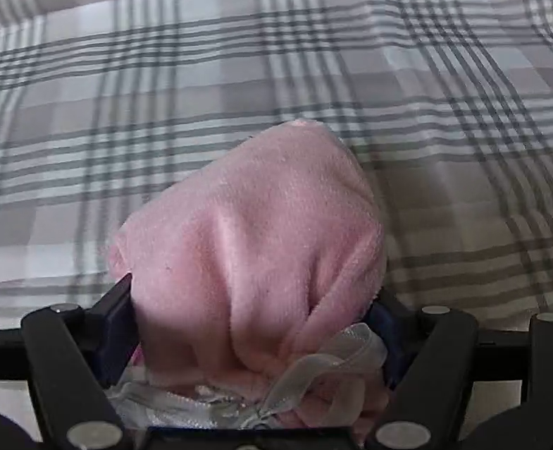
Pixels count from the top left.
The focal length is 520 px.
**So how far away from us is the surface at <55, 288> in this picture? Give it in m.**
0.209

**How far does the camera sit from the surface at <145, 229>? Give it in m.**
0.132

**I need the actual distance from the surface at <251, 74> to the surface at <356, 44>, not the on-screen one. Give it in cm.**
6.8

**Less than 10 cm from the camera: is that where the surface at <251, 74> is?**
no

